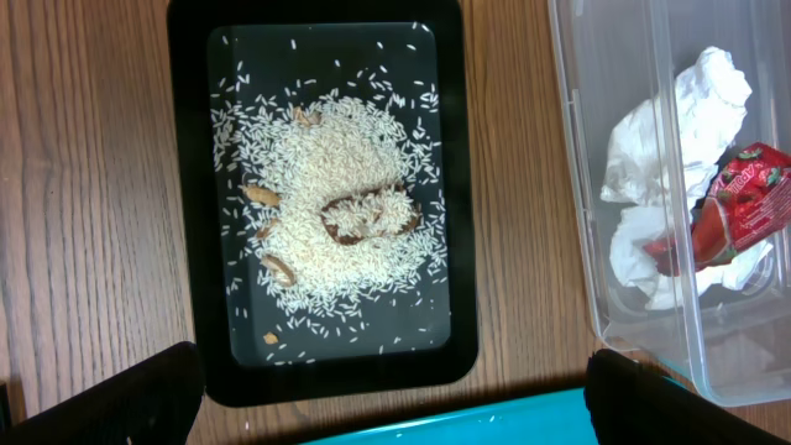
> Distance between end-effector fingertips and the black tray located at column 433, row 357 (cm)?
about 23.1 centimeters
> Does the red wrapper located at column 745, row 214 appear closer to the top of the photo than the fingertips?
yes
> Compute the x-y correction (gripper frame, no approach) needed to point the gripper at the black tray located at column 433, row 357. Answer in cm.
2.8 centimeters right, 15.9 centimeters down
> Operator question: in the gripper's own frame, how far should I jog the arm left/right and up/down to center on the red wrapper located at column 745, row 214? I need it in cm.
26.5 centimeters right, 5.4 centimeters down
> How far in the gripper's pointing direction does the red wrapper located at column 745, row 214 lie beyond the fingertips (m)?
about 0.204 meters
